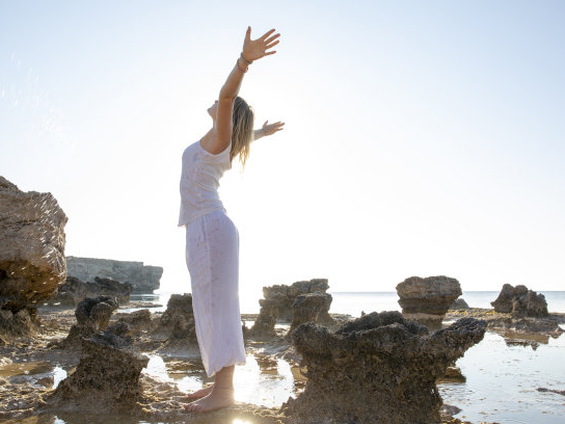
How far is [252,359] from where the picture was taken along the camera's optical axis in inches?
266

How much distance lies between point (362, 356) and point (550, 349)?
7.30m

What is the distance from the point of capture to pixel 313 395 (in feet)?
10.6

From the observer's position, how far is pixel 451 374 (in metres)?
5.34

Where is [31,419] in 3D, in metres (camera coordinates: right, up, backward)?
(-1.67, -1.38, -3.01)

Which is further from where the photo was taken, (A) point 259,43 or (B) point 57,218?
(B) point 57,218

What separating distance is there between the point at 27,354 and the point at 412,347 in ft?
16.7

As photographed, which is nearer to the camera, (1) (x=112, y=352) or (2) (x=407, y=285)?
(1) (x=112, y=352)

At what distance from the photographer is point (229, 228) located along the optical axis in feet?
11.4

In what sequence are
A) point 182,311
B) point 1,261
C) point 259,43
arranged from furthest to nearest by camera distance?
point 182,311, point 1,261, point 259,43

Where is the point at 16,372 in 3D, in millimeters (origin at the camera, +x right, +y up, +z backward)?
(-2793, -1682, -4728)

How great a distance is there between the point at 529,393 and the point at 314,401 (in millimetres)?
2638

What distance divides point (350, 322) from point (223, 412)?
1.24 m

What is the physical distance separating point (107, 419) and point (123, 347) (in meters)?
0.64

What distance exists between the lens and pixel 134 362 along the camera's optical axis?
347 cm

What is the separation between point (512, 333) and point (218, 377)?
11.9 metres

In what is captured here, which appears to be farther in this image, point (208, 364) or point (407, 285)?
point (407, 285)

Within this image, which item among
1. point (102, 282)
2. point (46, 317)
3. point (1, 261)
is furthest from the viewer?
point (102, 282)

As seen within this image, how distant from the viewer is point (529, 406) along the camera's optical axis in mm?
3907

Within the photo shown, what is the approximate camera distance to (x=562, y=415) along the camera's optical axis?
360 cm

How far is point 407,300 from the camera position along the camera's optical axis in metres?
14.2

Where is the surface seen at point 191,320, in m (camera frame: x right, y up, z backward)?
(-1.61, -1.92, -7.98)

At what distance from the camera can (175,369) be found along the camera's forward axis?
5693mm
